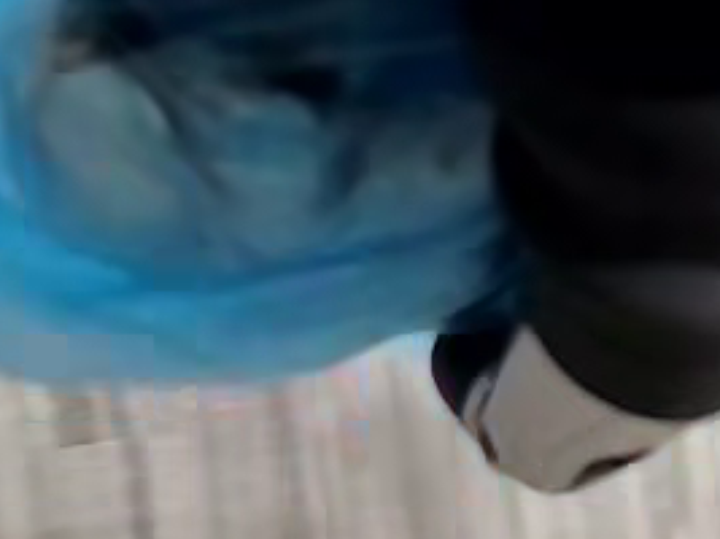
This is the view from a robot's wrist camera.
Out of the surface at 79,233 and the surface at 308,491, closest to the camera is the surface at 79,233.
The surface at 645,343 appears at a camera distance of 8.3 cm.
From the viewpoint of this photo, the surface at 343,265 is 11.5 cm away.
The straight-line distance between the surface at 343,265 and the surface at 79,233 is 3.9 cm.
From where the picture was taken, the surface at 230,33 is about 8.8 cm away.
